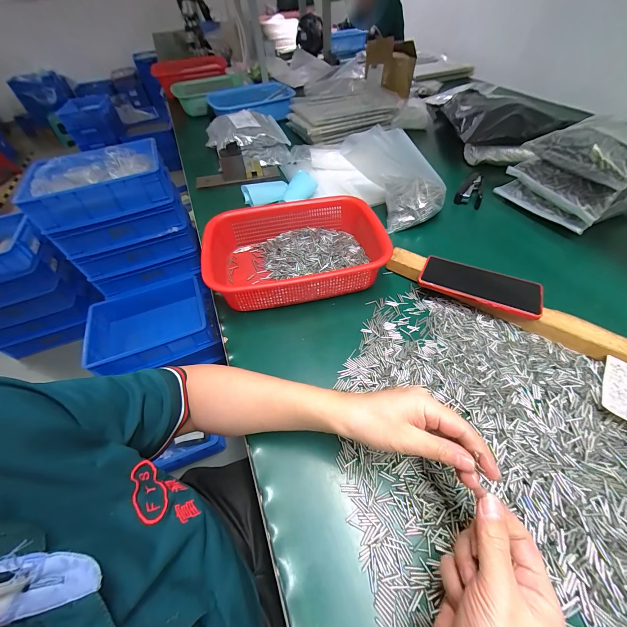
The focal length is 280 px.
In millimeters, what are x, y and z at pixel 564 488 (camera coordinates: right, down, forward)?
(245, 171, 275)

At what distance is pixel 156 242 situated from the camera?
1023mm

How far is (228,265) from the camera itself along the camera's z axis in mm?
522

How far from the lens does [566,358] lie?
367mm

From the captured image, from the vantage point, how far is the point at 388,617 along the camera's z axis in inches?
9.29

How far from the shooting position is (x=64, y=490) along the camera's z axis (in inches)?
7.12

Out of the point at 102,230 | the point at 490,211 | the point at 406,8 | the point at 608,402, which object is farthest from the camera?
the point at 406,8

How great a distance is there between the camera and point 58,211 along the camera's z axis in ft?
2.785

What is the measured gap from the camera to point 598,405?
323 mm

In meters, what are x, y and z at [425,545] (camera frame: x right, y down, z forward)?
(0.104, 0.217, 0.263)

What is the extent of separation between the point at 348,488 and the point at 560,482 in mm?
210

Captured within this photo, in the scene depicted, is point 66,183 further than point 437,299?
Yes

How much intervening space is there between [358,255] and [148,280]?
0.958 meters

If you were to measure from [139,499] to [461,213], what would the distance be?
2.335 feet

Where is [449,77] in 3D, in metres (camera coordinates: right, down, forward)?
(0.530, -0.920, 1.098)

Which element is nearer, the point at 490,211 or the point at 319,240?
the point at 319,240

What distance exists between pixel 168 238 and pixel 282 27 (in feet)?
4.214

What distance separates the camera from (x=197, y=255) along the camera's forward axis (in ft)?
3.737

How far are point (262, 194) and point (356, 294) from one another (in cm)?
37.4

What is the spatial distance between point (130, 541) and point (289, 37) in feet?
6.552

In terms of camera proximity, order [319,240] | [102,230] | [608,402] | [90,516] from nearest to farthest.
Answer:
[90,516], [608,402], [319,240], [102,230]

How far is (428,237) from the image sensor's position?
23.41 inches

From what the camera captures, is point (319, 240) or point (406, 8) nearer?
point (319, 240)
